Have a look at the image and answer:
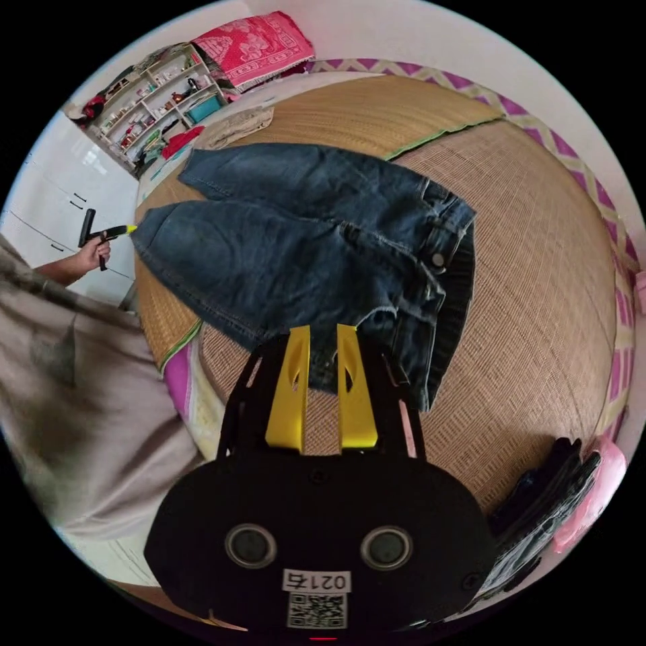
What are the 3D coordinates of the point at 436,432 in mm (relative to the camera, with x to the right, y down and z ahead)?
(206, 189, 297)

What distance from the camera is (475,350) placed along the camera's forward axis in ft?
0.994

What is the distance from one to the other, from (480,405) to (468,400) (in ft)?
0.107

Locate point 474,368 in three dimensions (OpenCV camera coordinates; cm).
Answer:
(28.2, 7.1, 29.9)

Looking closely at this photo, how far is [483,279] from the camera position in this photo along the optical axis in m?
0.318

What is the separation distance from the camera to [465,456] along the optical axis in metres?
0.275

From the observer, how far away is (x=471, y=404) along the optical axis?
0.290 m

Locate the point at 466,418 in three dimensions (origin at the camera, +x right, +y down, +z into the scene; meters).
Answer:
(0.267, 0.166, 0.288)

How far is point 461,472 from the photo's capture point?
269 millimetres

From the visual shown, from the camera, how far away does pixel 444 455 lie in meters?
0.285

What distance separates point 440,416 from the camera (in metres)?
0.301

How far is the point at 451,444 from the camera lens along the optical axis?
286 millimetres

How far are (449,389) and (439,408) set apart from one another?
0.038 m

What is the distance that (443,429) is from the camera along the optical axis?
29.5cm
